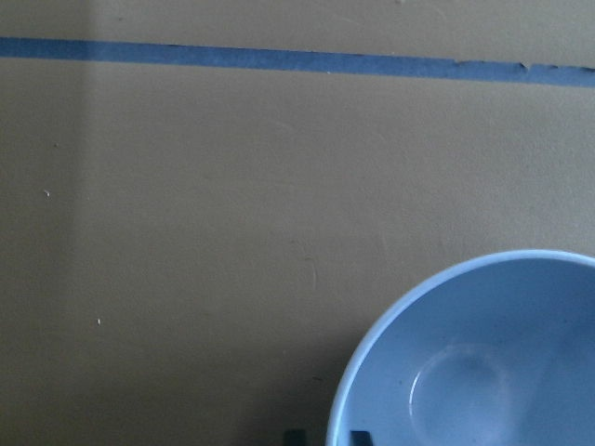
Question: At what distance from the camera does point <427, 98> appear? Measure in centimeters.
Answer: From the viewpoint of this photo, point <427, 98> is 20.0 centimetres away.

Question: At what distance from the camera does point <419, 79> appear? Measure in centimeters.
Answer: From the viewpoint of this photo, point <419, 79> is 20.1 centimetres away.

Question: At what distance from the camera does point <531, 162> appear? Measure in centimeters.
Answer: From the viewpoint of this photo, point <531, 162> is 19.7 centimetres away.

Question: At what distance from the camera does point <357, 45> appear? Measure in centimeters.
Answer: From the viewpoint of this photo, point <357, 45> is 20.3 centimetres away.

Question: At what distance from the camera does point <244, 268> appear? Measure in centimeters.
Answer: From the viewpoint of this photo, point <244, 268> is 19.4 centimetres away.

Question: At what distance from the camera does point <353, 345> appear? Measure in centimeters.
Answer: From the viewpoint of this photo, point <353, 345> is 19.1 centimetres away.

